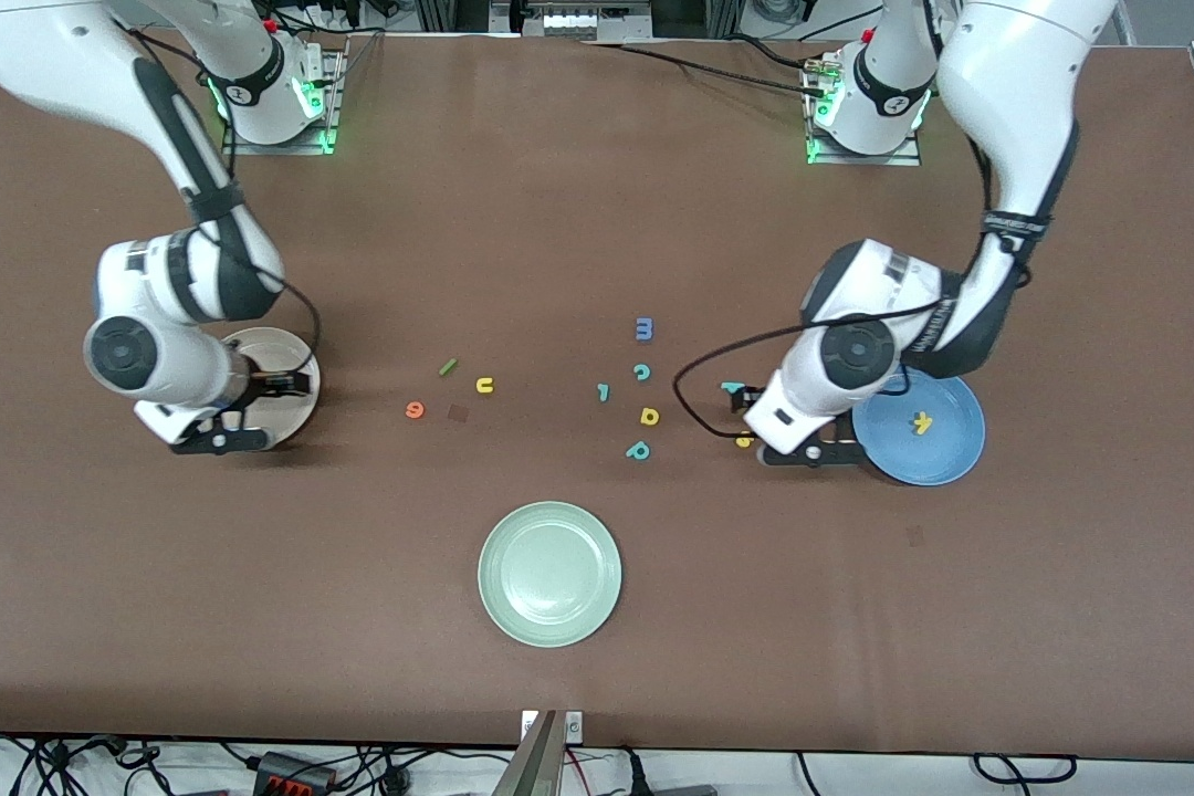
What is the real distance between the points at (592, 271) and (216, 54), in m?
0.655
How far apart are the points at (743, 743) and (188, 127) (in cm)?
97.3
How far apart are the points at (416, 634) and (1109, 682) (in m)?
0.951
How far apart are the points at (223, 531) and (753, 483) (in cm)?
78.0
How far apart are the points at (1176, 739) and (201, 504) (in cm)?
138.6
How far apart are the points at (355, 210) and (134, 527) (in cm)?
60.1
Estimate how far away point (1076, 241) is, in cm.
120.1
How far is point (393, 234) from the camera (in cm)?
121.3
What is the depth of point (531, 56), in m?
1.319
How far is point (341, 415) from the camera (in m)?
1.115
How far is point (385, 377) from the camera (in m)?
1.127
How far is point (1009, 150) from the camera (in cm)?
63.5
